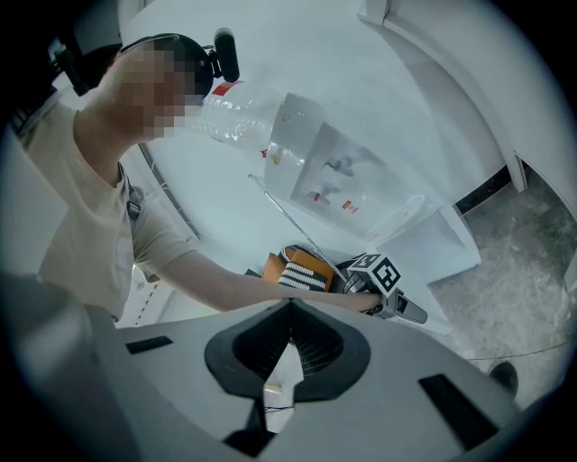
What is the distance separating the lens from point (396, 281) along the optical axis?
0.210 metres

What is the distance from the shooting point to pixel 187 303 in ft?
9.017

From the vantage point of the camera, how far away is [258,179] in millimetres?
830

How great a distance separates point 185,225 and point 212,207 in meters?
1.718

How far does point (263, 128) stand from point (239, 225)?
4.281 feet

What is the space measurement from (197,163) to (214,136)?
2.532ft

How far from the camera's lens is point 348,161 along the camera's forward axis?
28.0 cm

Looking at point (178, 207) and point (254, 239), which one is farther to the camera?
point (178, 207)

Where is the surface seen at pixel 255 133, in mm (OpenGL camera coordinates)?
(-117, 326, -384)

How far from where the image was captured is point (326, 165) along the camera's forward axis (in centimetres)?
30.5

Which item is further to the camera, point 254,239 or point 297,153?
point 254,239

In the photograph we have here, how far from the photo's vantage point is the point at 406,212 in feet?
0.952

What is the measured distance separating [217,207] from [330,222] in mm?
1428

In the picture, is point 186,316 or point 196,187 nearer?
point 196,187

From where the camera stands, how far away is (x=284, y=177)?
14.53 inches

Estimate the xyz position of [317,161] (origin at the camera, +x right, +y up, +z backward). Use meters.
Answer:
(0.063, 0.171, -0.303)

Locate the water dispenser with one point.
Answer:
(239, 115)

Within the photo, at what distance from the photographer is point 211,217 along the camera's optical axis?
5.819 ft
